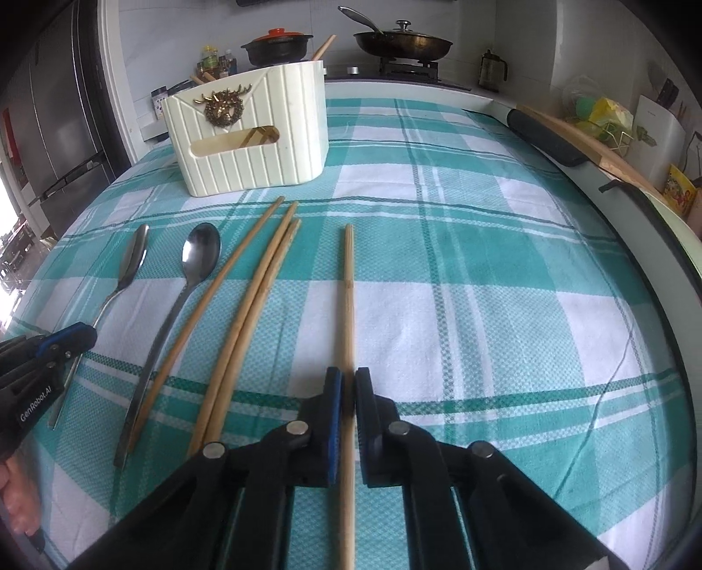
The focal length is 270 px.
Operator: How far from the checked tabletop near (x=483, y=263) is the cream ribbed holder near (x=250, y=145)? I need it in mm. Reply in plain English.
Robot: The real-world distance between the cream ribbed holder near (x=250, y=145) and the checked tabletop near (x=483, y=263) is approximately 228 millimeters.
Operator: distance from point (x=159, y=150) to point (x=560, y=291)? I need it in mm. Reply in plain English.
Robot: distance from point (x=159, y=150) to point (x=560, y=291) is roughly 776 millimeters
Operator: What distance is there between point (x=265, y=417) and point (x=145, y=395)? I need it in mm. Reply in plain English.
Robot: Straight-line distance, point (x=265, y=417) to point (x=145, y=395): 80 millimeters.
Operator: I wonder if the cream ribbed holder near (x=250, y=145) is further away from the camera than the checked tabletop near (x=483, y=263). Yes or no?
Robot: yes
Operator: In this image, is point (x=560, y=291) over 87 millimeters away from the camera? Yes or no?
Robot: yes
